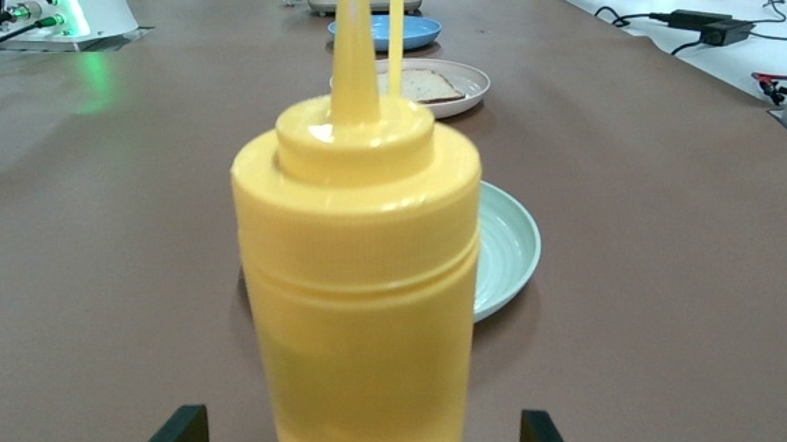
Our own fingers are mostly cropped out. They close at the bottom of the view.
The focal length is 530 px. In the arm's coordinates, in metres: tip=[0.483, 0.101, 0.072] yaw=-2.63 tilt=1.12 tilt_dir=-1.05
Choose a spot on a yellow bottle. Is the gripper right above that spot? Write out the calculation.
Yellow bottle: at (356, 199)
Going straight down, the gripper lands at: (369, 422)
Offset right in the picture ≈ 0.001 m
Offset up in the picture ≈ -0.006 m (measured parallel to the ground, though from here the point appears above the landing spot)
Picture right, in the arm's axes = (cos(yaw), sin(yaw)) = (cos(-2.63), sin(-2.63)) = (-0.872, -0.490)
Picture up, in the arm's axes = (-sin(yaw), cos(yaw)) = (0.490, -0.872)
Move = offset right × picture right + offset up × picture up = 0.001 × (-0.872, -0.490) + (-0.006) × (0.490, -0.872) = (-0.004, 0.005) m
Goal = tip + move = (0.483, 0.101) + (-0.004, 0.005) = (0.479, 0.106) m
Length of the move = √((-0.004)² + 0.005²) = 0.006 m
Lined up (within 0.02 m)? 0.006 < 0.02, so yes
